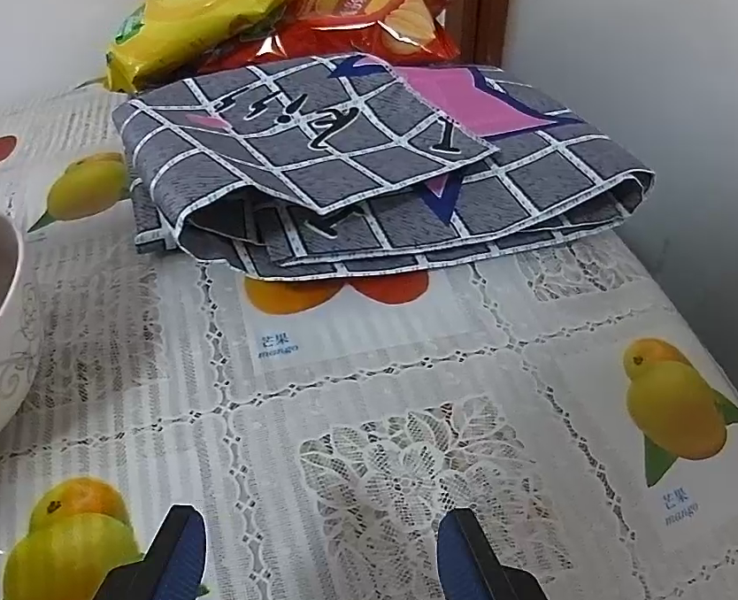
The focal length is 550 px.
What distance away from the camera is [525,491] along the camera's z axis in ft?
0.575

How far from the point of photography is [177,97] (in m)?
0.299

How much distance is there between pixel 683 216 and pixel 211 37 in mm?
379

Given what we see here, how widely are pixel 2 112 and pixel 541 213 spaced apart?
0.478 m

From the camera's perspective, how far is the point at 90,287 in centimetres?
24.1

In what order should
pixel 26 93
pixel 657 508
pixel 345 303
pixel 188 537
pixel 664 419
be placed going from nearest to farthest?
pixel 188 537, pixel 657 508, pixel 664 419, pixel 345 303, pixel 26 93

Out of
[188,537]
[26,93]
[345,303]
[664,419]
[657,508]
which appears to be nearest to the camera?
[188,537]

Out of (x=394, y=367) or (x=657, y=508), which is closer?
(x=657, y=508)

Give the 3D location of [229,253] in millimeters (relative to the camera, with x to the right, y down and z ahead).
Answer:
(-56, -20, 218)

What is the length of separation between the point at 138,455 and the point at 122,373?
4.1 cm

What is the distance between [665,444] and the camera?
0.615 feet

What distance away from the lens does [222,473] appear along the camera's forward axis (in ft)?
0.587

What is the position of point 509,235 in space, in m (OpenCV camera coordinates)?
(0.068, -0.032, 0.258)

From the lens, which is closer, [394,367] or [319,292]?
[394,367]

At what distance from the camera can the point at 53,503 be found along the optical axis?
16.4cm

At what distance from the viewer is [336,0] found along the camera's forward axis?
39.7 centimetres

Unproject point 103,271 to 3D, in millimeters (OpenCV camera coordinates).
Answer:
(-131, -18, 250)

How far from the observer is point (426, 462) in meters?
0.184

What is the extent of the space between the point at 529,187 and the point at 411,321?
0.099 meters

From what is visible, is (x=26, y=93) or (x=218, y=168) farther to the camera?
(x=26, y=93)

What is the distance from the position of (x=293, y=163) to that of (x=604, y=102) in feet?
1.034

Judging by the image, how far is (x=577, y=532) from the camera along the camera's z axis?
164 mm

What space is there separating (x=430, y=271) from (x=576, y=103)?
1.060ft
